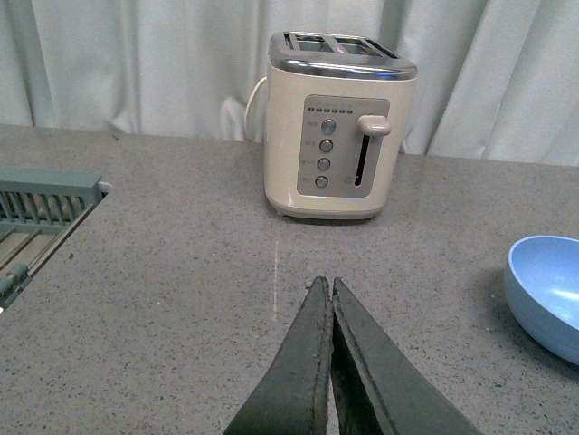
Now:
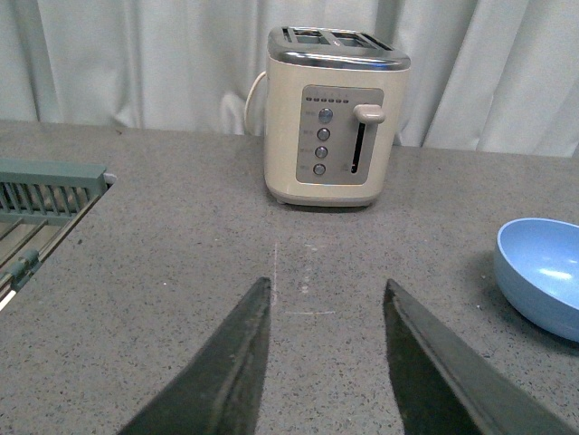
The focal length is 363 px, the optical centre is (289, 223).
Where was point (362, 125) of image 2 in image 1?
[366, 137]
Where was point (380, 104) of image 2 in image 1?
[385, 115]
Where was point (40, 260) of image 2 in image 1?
[29, 275]
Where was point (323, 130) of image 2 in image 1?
[326, 141]
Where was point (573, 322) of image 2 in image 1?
out of view
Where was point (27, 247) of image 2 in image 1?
[18, 259]
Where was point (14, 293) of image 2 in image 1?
[1, 310]
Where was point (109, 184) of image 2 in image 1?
[104, 193]
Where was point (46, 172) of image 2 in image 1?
[39, 181]
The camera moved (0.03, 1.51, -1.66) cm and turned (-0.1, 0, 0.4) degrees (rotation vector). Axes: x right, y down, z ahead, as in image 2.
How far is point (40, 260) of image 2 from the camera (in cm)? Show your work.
Match in image 1: (29, 275)
Lens distortion: small
Corrected for the turn = (29, 275) rotated by (0.1, 0, -0.4) degrees = (29, 276)
Parallax in y = 276 - 260 = 16 px
Pixels from centre = 276 - 223 = 53 px
Depth = (focal length * move down - pixels from centre * move ahead) / parallax = (363 * 1.51 - 53 * (-1.66)) / 16 = (548.13 - (-87.98)) / 16 = 636.11 / 16 = 39.8 cm
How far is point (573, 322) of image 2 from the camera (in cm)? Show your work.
Match in image 1: out of view, so can't triangulate
Depth ~ 28.0 cm
